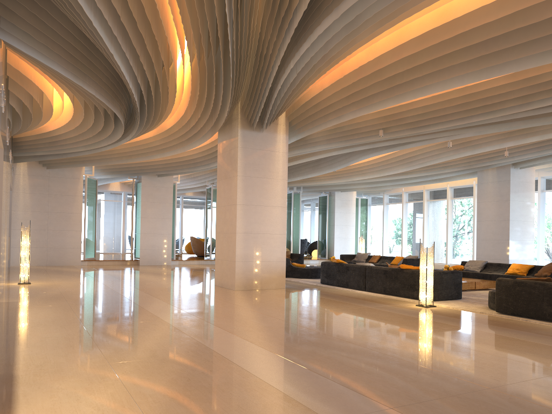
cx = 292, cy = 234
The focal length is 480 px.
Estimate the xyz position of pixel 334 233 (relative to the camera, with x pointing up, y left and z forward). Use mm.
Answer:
(71, -2042, 23286)

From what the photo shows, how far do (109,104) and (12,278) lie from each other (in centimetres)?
615

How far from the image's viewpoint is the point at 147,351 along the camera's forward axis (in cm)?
472

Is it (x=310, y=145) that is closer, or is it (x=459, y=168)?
(x=310, y=145)

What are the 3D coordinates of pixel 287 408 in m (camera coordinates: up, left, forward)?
(-1.16, 0.03, 3.19)

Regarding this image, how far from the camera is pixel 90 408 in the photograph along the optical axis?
3.13 meters

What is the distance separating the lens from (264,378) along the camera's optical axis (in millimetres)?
3888

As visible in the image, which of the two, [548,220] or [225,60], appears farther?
[548,220]

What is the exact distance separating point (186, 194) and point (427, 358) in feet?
77.8

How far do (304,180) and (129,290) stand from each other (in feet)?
38.3

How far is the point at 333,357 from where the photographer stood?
4.64m

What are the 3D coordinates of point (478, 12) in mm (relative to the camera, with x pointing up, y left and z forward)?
(2764, -2316, 5940)

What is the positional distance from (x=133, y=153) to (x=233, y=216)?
235 inches

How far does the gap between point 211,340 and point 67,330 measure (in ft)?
5.97

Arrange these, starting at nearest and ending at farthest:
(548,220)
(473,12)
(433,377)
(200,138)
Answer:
1. (433,377)
2. (473,12)
3. (200,138)
4. (548,220)

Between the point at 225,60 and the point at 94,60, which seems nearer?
the point at 94,60

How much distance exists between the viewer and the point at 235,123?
415 inches

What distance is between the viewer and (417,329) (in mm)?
6225

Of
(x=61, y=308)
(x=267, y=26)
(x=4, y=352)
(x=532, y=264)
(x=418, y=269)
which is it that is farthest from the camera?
(x=532, y=264)

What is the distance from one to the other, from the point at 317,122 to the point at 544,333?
20.0ft

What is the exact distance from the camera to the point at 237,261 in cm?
1041

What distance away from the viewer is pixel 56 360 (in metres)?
4.29

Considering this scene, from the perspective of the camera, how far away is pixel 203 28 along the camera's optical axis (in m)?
6.50
